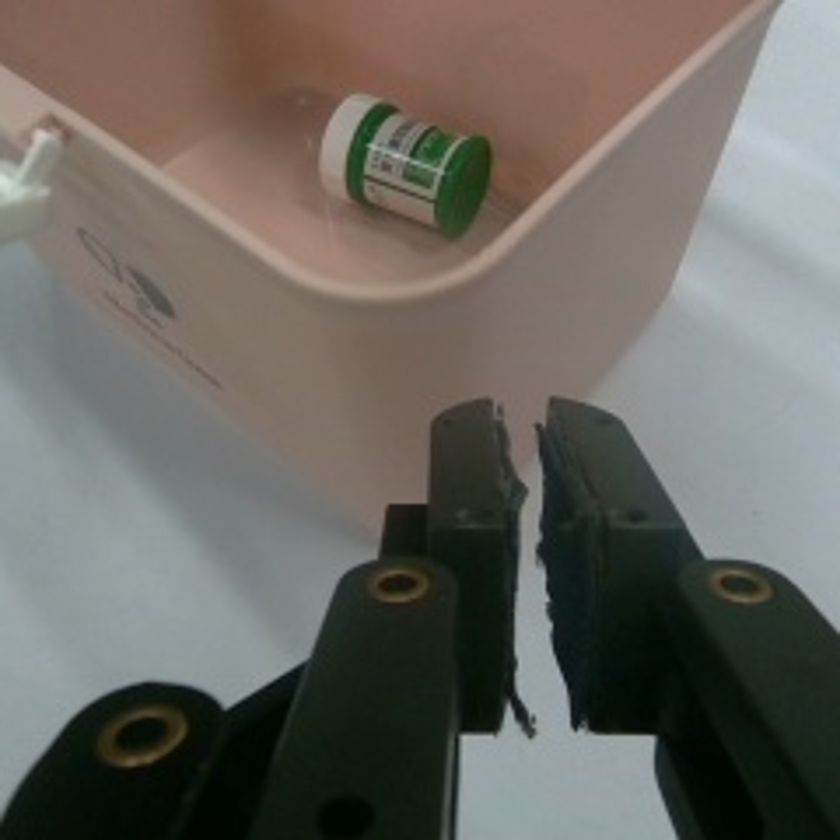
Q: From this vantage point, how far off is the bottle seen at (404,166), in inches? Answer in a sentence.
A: The bottle seen at (404,166) appears at a camera distance of 11.1 inches.
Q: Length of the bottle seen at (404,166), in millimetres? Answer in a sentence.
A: The real-world length of the bottle seen at (404,166) comes to approximately 64 millimetres.
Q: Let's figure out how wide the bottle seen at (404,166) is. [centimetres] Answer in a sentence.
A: A grasp on the bottle seen at (404,166) requires a jaw opening of about 3.3 centimetres.
